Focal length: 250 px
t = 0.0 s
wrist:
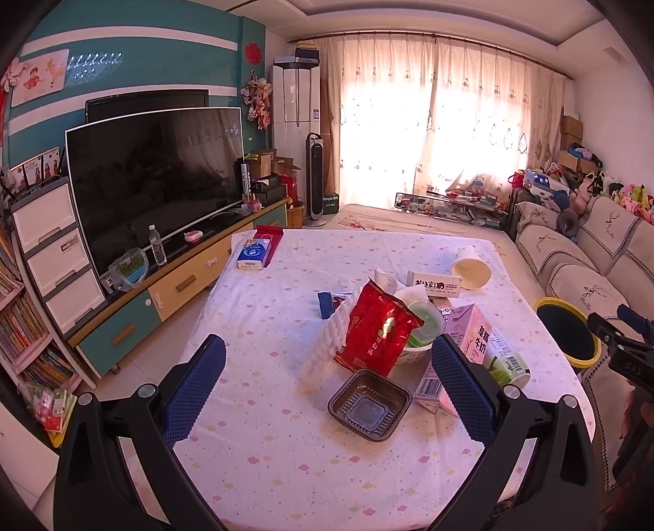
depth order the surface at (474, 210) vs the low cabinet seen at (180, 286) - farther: surface at (474, 210)
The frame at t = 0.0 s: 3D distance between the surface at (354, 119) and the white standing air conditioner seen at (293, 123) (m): 0.74
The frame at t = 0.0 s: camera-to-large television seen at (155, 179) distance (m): 1.25
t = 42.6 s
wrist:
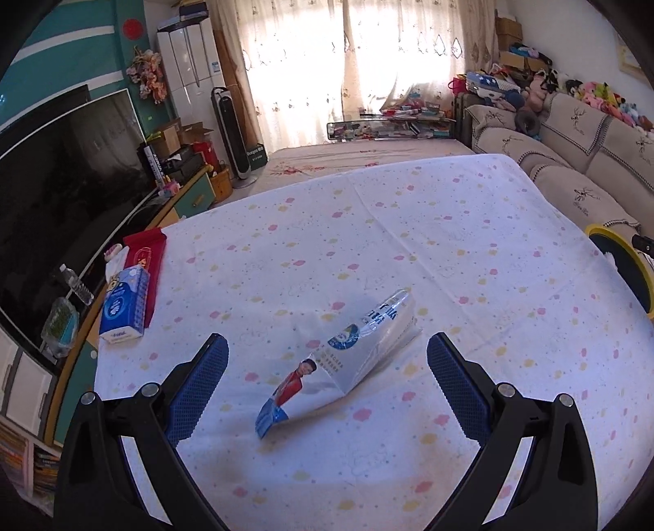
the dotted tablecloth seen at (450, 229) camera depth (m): 0.23
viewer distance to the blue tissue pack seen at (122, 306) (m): 0.18
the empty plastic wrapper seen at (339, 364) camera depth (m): 0.13
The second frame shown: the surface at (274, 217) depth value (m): 0.26
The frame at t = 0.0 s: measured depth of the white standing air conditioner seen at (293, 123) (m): 2.30
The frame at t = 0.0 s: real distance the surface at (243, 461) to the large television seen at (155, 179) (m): 1.63
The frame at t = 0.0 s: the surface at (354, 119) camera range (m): 2.54
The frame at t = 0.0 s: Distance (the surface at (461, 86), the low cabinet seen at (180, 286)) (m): 3.19
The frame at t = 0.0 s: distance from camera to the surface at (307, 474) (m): 0.18
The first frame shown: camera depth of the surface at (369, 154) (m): 2.69
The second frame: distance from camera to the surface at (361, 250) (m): 0.22
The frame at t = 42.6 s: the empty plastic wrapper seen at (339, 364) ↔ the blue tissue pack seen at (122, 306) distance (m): 0.20
